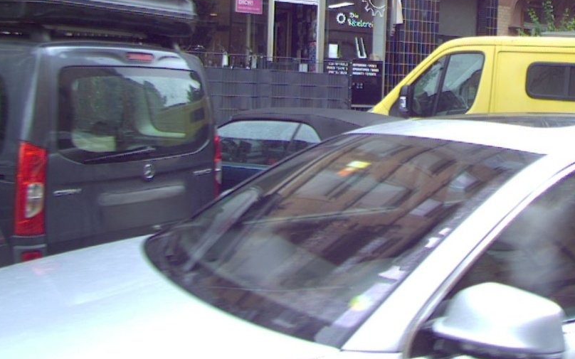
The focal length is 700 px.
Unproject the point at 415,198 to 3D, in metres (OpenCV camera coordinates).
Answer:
(0.62, 0.09, 3.32)

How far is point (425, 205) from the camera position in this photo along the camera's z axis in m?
3.35

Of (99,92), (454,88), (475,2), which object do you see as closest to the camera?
(99,92)

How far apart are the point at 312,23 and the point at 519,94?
8.83 metres

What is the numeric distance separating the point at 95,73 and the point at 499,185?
10.1 feet

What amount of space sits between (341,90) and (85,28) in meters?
7.30

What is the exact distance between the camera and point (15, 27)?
4113 millimetres

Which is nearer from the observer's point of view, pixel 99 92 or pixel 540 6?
pixel 99 92

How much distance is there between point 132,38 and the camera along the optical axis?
16.0 feet

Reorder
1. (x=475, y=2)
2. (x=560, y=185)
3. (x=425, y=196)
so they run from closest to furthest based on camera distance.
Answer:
1. (x=560, y=185)
2. (x=425, y=196)
3. (x=475, y=2)

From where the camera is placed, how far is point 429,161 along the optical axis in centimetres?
245

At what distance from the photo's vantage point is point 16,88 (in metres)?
3.89

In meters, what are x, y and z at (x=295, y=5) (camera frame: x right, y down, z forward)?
(0.20, -3.91, 16.17)

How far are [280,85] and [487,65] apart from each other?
4551 millimetres

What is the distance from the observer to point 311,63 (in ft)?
41.6

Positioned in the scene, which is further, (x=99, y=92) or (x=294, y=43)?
(x=294, y=43)

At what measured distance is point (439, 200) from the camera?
3.41 m

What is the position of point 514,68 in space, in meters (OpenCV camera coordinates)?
(2.34, -1.09, 6.95)

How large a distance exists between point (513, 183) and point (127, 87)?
3.63 meters

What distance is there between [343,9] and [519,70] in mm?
12771

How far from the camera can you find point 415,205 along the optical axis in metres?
3.37

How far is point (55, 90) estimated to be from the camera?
4.00 metres

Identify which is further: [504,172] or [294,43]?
[294,43]
